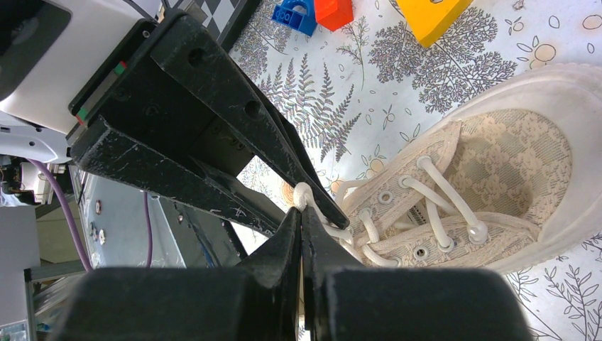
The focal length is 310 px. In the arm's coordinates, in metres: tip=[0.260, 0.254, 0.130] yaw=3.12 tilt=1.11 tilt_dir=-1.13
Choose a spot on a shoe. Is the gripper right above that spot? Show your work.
Shoe: pixel (481, 199)
Spot straight below the gripper: (367, 206)
Offset right in the picture ~ 0.058 m
Offset up in the picture ~ 0.005 m
Picture right, in the arm's axes = (cos(yaw), sin(yaw)) = (cos(3.12), sin(3.12)) = (-1.000, 0.022)
Picture up, in the arm's axes = (-sin(yaw), cos(yaw)) = (-0.022, -1.000)
Move = offset right * picture right + offset up * picture up = 0.058 * (-1.000, 0.022) + 0.005 * (-0.022, -1.000) = (-0.058, -0.004) m
New position = tip + move = (0.260, 0.254) + (-0.058, -0.004) = (0.202, 0.250) m
Length of the move = sqrt((-0.058)**2 + (-0.004)**2) = 0.058 m
Lined up (within 0.02 m)? 0.058 >= 0.02, so no
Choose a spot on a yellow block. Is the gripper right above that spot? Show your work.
Yellow block: pixel (429, 15)
Spot straight below the gripper: (367, 206)
Offset right in the picture ~ 0.026 m
Offset up in the picture ~ 0.136 m
Picture right, in the arm's axes = (cos(yaw), sin(yaw)) = (cos(3.12), sin(3.12)) = (-1.000, 0.022)
Picture up, in the arm's axes = (-sin(yaw), cos(yaw)) = (-0.022, -1.000)
Move = offset right * picture right + offset up * picture up = 0.026 * (-1.000, 0.022) + 0.136 * (-0.022, -1.000) = (-0.029, -0.135) m
New position = tip + move = (0.260, 0.254) + (-0.029, -0.135) = (0.231, 0.119) m
Length of the move = sqrt((-0.029)**2 + (-0.135)**2) = 0.138 m
Lined up (within 0.02 m)? 0.138 >= 0.02, so no
